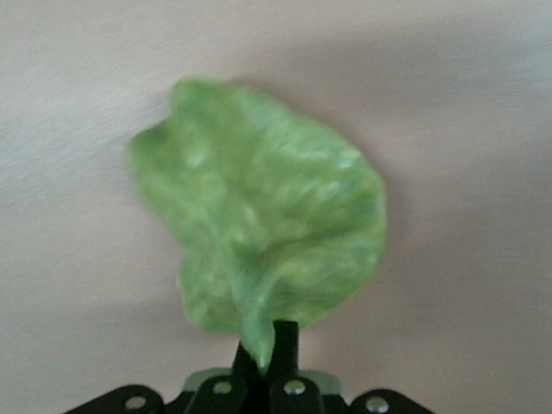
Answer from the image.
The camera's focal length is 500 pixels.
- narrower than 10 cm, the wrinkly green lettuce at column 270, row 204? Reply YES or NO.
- YES
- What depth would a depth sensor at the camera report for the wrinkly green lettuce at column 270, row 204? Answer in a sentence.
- The wrinkly green lettuce at column 270, row 204 has a depth from the camera of 13.6 cm.
